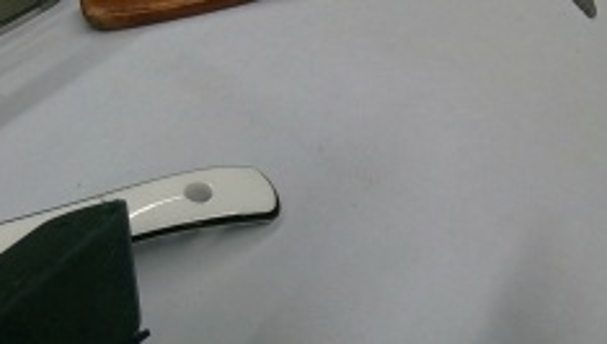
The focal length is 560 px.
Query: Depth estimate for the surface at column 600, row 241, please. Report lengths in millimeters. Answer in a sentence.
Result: The estimated depth of the surface at column 600, row 241 from the camera is 143 mm.
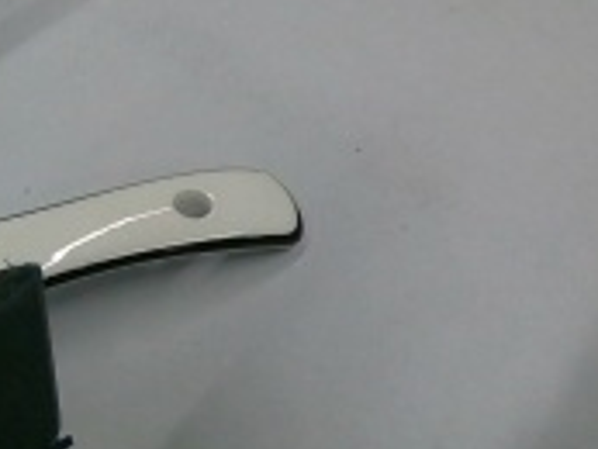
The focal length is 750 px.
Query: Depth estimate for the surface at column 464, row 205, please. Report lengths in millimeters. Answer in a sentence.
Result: The estimated depth of the surface at column 464, row 205 from the camera is 145 mm.
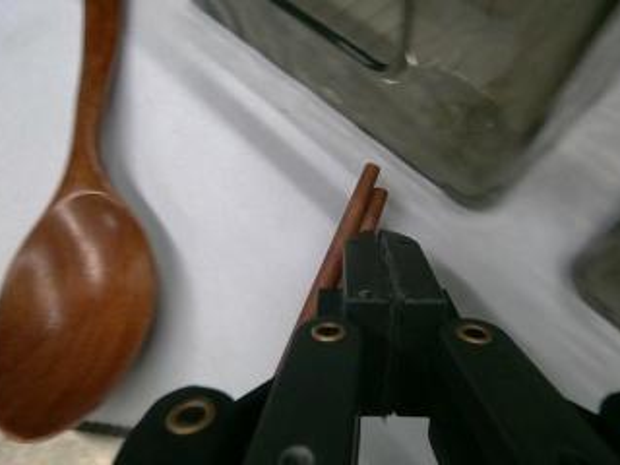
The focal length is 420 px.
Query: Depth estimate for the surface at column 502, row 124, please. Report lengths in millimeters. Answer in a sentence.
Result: The estimated depth of the surface at column 502, row 124 from the camera is 91 mm.
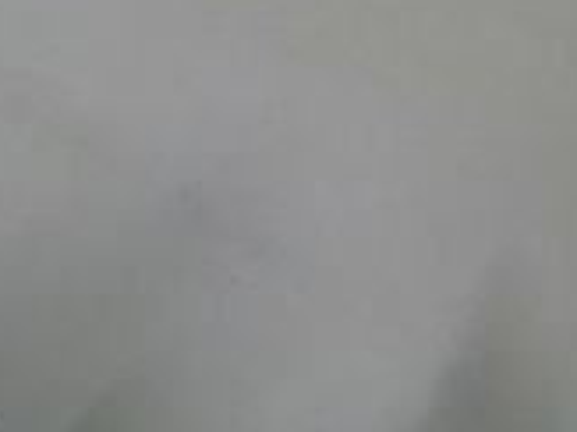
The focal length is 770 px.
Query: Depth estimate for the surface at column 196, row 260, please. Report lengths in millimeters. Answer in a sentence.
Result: The estimated depth of the surface at column 196, row 260 from the camera is 139 mm.
